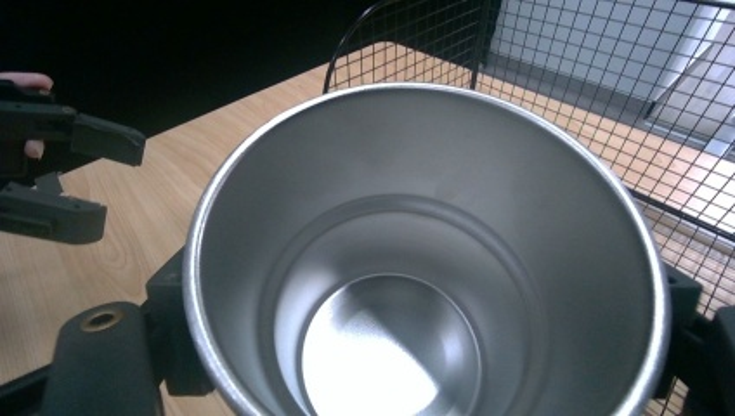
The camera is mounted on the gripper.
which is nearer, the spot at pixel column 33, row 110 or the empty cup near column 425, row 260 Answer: empty cup near column 425, row 260
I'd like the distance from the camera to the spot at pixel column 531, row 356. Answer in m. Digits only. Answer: 0.087
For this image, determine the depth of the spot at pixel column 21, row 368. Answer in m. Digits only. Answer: 0.261
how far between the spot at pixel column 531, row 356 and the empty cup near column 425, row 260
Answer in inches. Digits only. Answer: 1.5
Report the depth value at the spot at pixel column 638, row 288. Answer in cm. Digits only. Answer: 6.5
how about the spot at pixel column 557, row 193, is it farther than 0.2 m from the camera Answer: No
